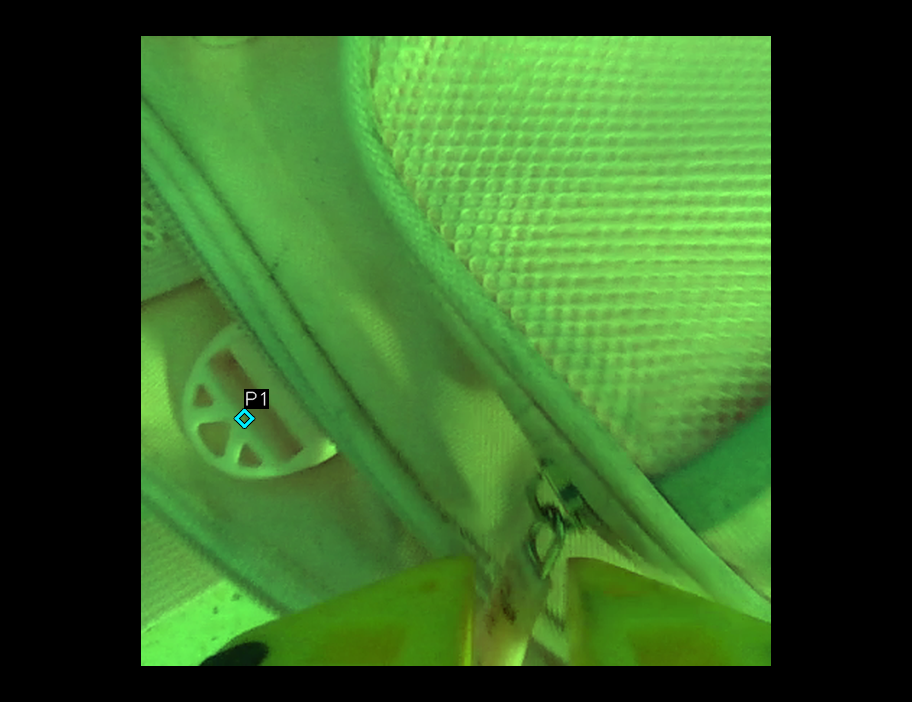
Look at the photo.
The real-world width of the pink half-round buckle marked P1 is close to 26 millimeters.
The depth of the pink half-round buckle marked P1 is 102 millimeters.
